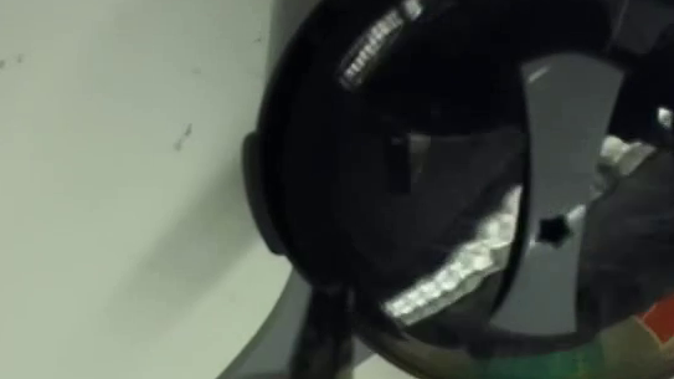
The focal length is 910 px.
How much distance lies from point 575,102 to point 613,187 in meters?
0.02

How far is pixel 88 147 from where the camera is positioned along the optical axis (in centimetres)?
29.1

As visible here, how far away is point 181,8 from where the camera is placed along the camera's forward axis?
10.40 inches

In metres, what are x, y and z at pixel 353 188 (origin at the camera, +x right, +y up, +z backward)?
(0.003, 0.000, -0.179)

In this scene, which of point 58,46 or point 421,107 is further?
point 58,46

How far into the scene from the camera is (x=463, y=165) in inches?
6.80

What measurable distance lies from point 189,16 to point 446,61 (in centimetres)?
12.2

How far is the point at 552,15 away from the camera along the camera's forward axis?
158 mm

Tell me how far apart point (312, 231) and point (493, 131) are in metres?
0.04

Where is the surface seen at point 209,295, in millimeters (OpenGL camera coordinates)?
(-45, -37, -326)

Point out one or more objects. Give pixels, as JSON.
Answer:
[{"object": "clear dark round lid", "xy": [572, 179]}]

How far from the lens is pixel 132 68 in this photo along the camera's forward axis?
27.5 centimetres

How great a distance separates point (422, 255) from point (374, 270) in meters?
0.01

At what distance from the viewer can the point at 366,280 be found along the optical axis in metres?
0.19

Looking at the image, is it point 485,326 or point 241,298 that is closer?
point 485,326

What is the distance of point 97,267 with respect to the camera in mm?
319

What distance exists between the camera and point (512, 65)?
6.37 inches

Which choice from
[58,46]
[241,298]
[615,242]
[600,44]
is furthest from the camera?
[241,298]
